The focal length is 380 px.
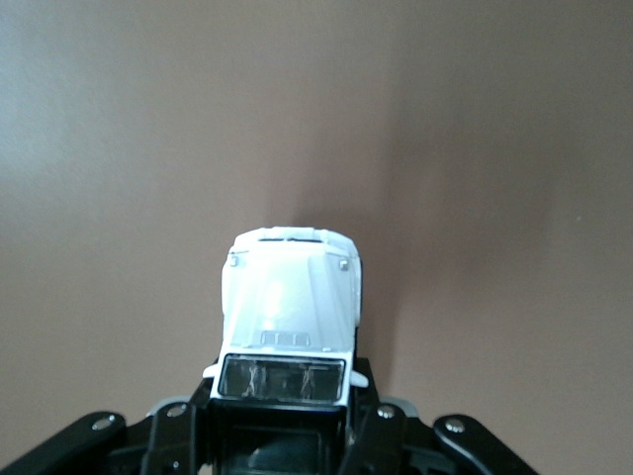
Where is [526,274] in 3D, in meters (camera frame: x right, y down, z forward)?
(0.109, 0.019, 0.199)

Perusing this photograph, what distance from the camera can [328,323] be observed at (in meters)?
0.137

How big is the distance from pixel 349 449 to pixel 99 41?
0.819ft

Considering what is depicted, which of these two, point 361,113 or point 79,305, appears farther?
point 79,305

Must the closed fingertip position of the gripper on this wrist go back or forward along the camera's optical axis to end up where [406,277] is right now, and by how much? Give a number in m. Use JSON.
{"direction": "forward", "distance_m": 0.043}

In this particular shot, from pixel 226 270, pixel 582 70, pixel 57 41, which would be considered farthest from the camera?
pixel 57 41

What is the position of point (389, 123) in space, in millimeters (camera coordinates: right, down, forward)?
(37, -62, 203)

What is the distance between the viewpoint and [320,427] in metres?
0.124

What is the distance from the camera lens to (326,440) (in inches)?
4.89

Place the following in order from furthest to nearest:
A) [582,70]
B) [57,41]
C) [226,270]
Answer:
[57,41]
[582,70]
[226,270]

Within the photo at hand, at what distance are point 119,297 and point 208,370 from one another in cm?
11.8

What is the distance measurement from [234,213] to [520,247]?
15.5cm

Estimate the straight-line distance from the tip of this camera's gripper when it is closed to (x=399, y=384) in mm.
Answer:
76

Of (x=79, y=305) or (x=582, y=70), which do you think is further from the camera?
(x=79, y=305)

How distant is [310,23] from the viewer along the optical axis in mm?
205

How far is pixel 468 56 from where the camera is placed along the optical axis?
0.196m

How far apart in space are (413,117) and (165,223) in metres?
0.151

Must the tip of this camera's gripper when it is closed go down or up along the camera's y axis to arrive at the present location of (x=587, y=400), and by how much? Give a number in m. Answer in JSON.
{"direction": "down", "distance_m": 0.025}

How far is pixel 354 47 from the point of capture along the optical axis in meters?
0.203

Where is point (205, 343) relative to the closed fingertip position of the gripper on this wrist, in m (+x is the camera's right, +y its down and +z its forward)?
(-0.056, 0.002, 0.060)

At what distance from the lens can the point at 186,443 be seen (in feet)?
0.314

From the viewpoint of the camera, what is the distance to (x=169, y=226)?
0.729 feet

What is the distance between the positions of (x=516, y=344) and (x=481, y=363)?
0.021 meters

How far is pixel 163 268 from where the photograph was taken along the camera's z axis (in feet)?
0.736

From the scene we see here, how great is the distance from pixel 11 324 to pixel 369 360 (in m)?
0.224

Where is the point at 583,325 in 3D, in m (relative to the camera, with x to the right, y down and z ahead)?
(0.138, 0.045, 0.198)

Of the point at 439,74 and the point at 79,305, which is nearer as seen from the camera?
the point at 439,74
